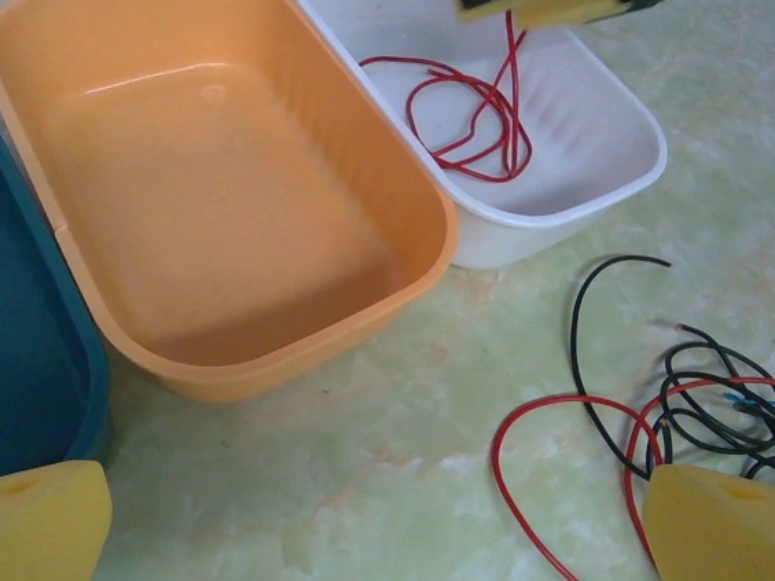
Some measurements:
Query: In a left-to-right mirrored copy of this picture, which half holds the part of the white bin at (x=599, y=142): left or right?
Result: left
Query: A puck slides from the white bin at (x=599, y=142) horizontally toward the right border of the image. Will it go over the image's central vertical line?
Result: no
